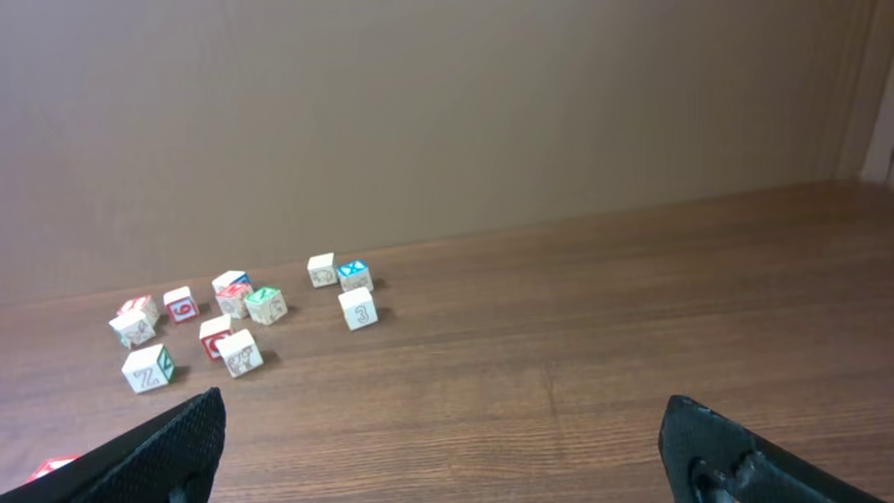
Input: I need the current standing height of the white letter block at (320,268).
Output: ~0.032 m
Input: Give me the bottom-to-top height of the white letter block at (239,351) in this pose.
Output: ~0.032 m
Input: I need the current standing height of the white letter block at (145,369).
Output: ~0.032 m
